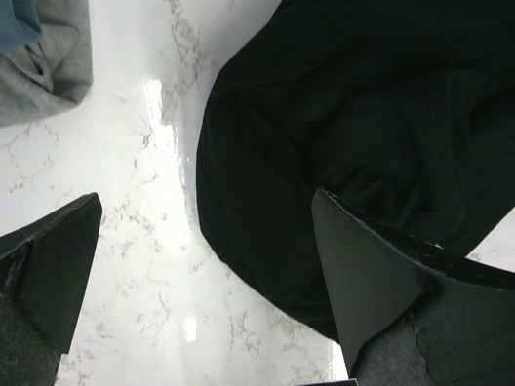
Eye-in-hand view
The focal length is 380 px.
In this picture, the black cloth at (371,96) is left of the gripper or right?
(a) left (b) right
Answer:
(b)
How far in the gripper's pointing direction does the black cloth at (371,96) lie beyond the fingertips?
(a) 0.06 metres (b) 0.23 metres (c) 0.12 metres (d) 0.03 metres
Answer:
(c)
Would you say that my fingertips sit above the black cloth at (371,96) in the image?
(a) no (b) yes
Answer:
(a)
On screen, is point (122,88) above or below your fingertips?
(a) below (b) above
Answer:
(b)
